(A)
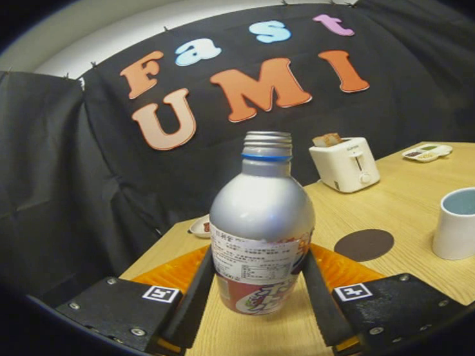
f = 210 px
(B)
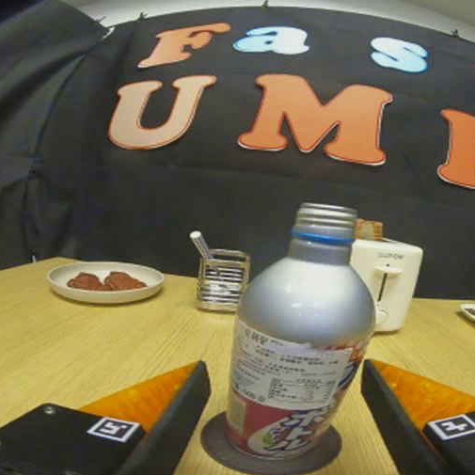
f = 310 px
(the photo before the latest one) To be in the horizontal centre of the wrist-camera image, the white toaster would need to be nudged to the left.
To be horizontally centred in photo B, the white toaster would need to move left.
